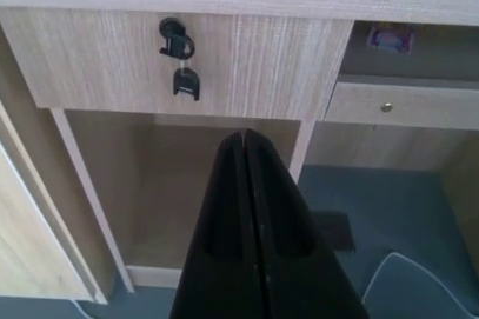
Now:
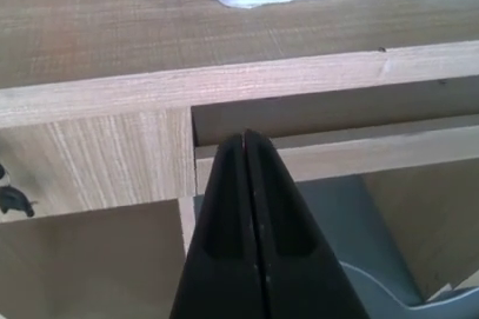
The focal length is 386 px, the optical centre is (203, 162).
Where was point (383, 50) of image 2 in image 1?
out of view
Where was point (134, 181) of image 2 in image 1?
[277, 94]
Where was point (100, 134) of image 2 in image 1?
[270, 39]
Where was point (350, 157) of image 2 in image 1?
[475, 106]
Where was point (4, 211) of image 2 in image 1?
[174, 92]
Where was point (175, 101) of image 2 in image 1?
[349, 13]
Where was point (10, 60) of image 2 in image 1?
out of view
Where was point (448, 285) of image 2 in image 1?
out of view
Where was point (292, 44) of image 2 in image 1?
out of view
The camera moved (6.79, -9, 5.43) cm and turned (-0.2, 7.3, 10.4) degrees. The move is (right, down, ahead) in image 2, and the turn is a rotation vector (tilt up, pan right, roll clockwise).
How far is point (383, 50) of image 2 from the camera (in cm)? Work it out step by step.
Same point in image 1: out of view, so can't triangulate
Estimated depth ≈ 23.4 cm
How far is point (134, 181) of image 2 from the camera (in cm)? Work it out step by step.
Same point in image 1: (277, 94)
Lens distortion: small
Corrected for the turn = (277, 94) rotated by (0.2, -7.3, -10.4) degrees = (214, 86)
Disparity in y = 86 - 181 = -95 px
Pixels from centre = 86 - 162 = -76 px
Depth = (focal length · move down - pixels from centre · move ahead) / disparity = (386 · (-9) - (-76) · 5.43) / (-95) = (-3474 - (-412.68)) / (-95) = -3061.32 / (-95) = 32.2 cm
